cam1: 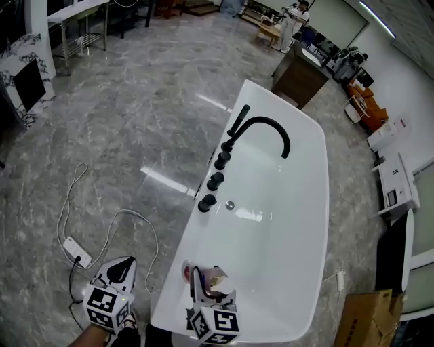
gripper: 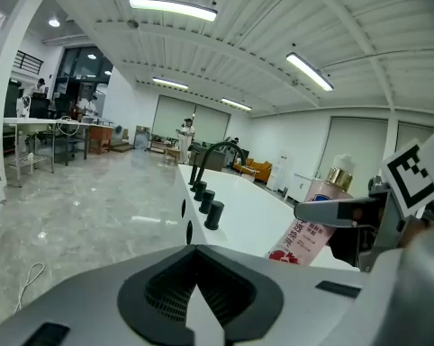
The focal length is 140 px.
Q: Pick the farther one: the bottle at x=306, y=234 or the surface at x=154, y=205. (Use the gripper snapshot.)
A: surface at x=154, y=205
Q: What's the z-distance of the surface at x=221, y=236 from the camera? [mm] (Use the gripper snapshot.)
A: 389
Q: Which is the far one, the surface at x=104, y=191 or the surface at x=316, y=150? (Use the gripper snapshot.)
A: surface at x=316, y=150
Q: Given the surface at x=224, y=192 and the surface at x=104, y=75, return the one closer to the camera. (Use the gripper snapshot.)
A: surface at x=224, y=192
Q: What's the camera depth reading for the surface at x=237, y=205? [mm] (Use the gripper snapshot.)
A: 669
